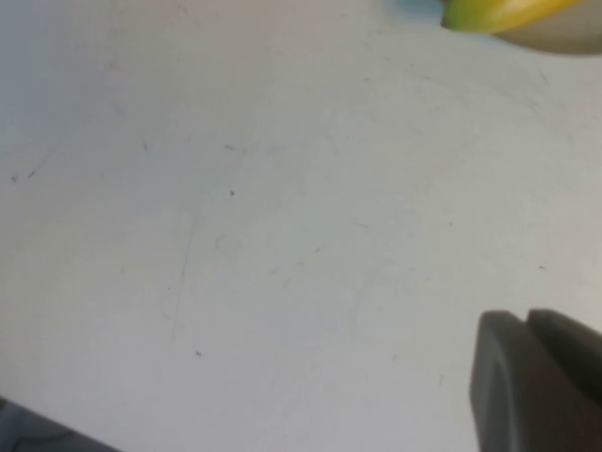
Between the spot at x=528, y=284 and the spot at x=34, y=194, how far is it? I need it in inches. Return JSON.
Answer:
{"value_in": 10.9}
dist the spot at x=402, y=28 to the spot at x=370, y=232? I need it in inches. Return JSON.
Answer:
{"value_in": 4.1}
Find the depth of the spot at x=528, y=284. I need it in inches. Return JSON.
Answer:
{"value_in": 12.6}
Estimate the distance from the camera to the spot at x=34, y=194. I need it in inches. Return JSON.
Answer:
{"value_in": 14.0}
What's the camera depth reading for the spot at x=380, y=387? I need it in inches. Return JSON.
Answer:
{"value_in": 13.2}
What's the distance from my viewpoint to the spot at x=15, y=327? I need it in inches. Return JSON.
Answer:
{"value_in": 14.5}
